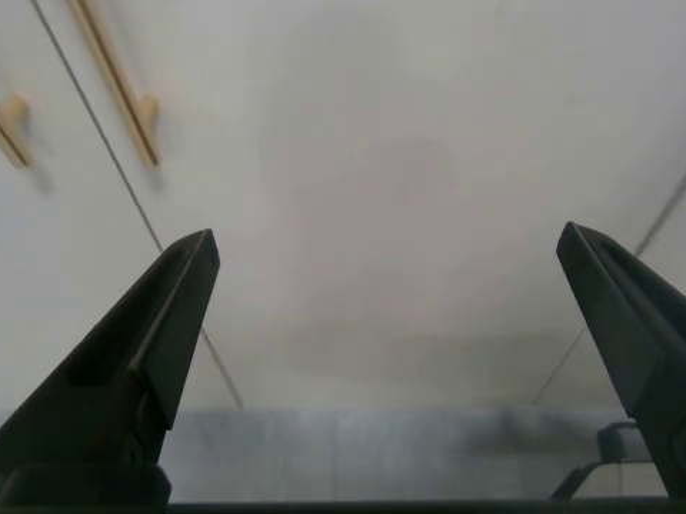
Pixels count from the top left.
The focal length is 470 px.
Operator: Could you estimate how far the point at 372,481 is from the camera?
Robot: about 75.0 cm
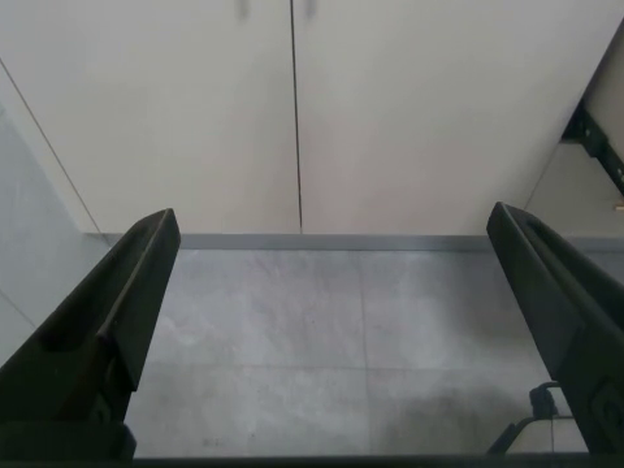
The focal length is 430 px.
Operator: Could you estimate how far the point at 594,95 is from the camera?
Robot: about 65.2 cm
